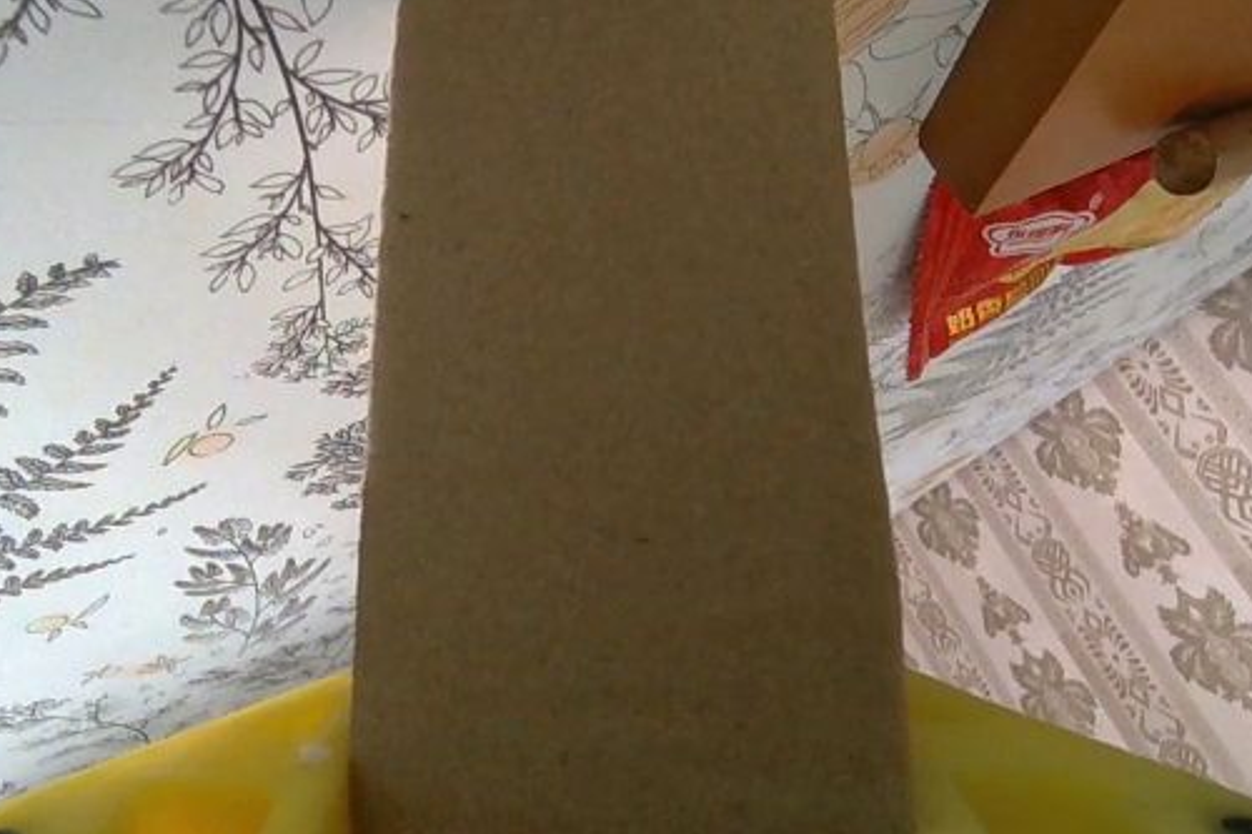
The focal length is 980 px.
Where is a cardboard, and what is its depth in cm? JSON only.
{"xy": [629, 745], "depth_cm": 6.8}
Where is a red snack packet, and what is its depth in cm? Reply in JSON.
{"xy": [992, 259], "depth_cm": 21.4}
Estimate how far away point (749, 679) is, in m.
0.068
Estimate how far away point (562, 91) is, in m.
0.084
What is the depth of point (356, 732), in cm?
7.3
